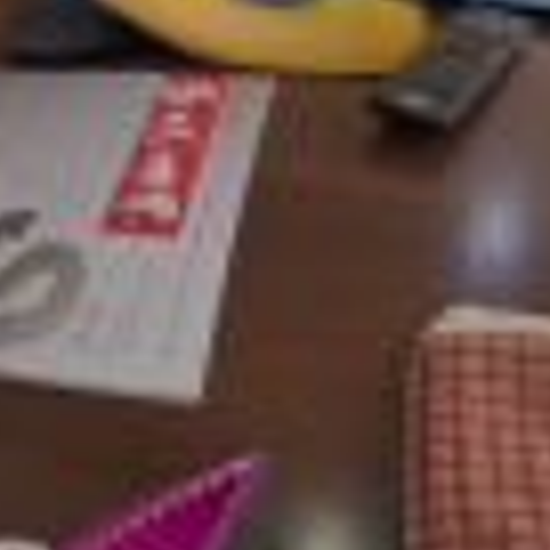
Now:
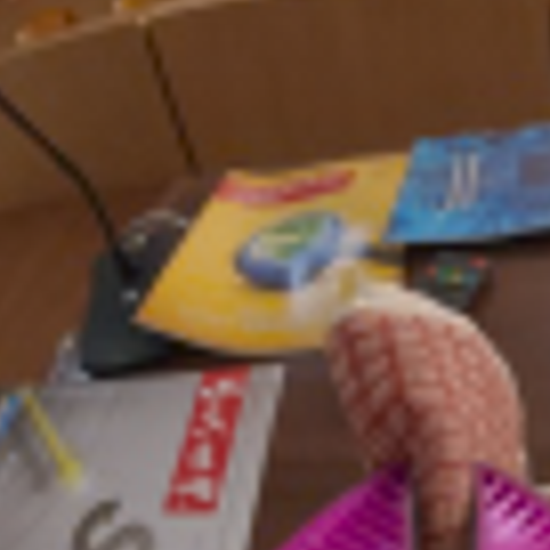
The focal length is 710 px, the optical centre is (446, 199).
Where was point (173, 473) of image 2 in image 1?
[118, 184]
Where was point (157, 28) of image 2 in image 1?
out of view
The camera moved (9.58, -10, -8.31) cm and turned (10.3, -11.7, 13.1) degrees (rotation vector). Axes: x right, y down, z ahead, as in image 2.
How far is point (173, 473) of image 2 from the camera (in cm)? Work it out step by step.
Same point in image 1: (118, 184)
Lens distortion: too large to triangulate
Depth by eye: about 41.2 cm
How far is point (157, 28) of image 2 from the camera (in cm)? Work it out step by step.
Same point in image 1: out of view, so can't triangulate
Depth by eye: about 259.5 cm
